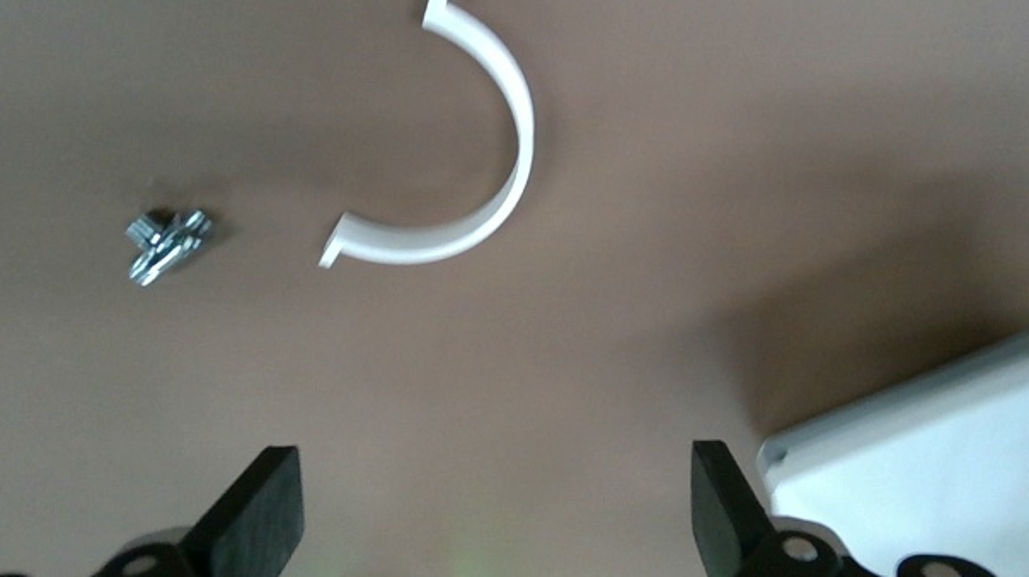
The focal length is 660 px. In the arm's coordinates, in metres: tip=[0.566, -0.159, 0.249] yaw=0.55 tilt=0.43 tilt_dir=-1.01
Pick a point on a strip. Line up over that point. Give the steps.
Strip: pixel (523, 133)
Going straight down, the gripper lands at: (520, 107)
Error right in the picture ~ 0.002 m
Error up in the picture ~ -0.016 m
Picture right, in the arm's axes = (cos(yaw), sin(yaw)) = (cos(0.55), sin(0.55)) = (0.853, 0.523)
Picture up, in the arm's axes = (-sin(yaw), cos(yaw)) = (-0.523, 0.853)
Move = error right * picture right + error up * picture up = 0.002 * (0.853, 0.523) + (-0.016) * (-0.523, 0.853) = (0.010, -0.013) m
Target = tip + move = (0.566, -0.159) + (0.010, -0.013) = (0.576, -0.172) m
Length of the move = sqrt(0.010**2 + (-0.013)**2) = 0.016 m
Already lined up (within 0.02 m)? 0.016 < 0.02, so yes
